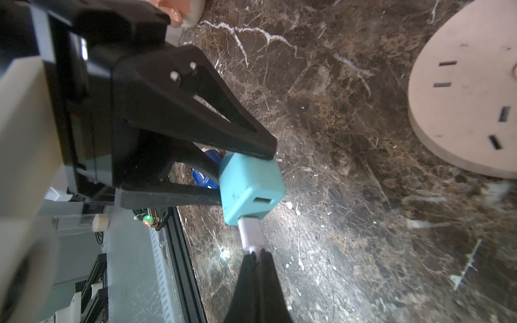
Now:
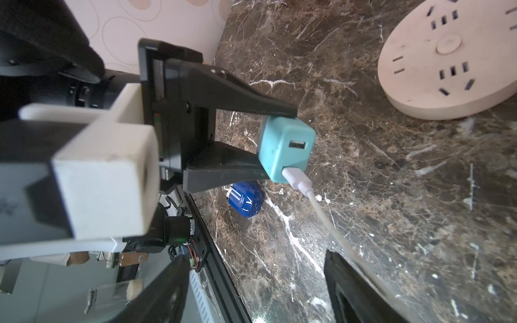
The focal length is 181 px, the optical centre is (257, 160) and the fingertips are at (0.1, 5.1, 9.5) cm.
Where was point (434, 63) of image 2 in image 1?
[501, 90]
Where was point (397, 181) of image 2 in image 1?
[381, 223]
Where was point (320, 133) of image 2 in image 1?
[310, 129]
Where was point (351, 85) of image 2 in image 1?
[366, 77]
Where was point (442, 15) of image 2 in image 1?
out of view
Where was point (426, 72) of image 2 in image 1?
[482, 100]
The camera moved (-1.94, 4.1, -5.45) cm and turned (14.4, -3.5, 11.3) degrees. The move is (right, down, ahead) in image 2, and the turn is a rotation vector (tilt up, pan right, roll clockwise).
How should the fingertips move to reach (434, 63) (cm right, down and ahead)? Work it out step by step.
Same point in image 1: (501, 90)
Lens distortion: small
Corrected for the turn = (501, 90) rotated by (-14.4, 3.5, -11.3) degrees = (494, 89)
Shift in x = 494 - 434 = 60 px
Pixels from centre = 494 - 257 = 237 px
Depth = (focal length · move right - pixels from centre · move ahead) / shift = (181 · (-1.94) - 237 · (-5.45)) / 60 = (-351.14 - (-1291.65)) / 60 = 940.51 / 60 = 15.7 cm
Right of the camera ≈ 15.4 cm
Down from the camera ≈ -7.9 cm
Offset = (right, down, depth) - fingertips = (15.4, -7.9, 15.7) - (0.1, 5.1, 9.5) = (15.3, -13.0, 6.2) cm
Between the fingers? no
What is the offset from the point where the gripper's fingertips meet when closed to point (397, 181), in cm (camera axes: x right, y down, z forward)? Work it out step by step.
Same point in image 1: (381, 223)
Lens distortion: small
Corrected for the turn = (381, 223) rotated by (-14.4, 3.5, -11.3) degrees = (431, 252)
Shift in y = 252 - 181 = 71 px
Pixels from centre = 252 - 160 = 92 px
Depth = (focal length · move down - pixels from centre · move ahead) / shift = (181 · 4.1 - 92 · (-5.45)) / 71 = (742.1 - (-501.4)) / 71 = 1243.5 / 71 = 17.5 cm
Right of the camera = (x - centre x) · depth / focal length = (397 - 257) · 17.5 / 181 = 13.5 cm
Down from the camera = (y - centre y) · depth / focal length = (181 - 160) · 17.5 / 181 = 2.0 cm
Offset = (right, down, depth) - fingertips = (13.5, 2.0, 17.5) - (0.1, 5.1, 9.5) = (13.4, -3.1, 8.0) cm
Between the fingers? no
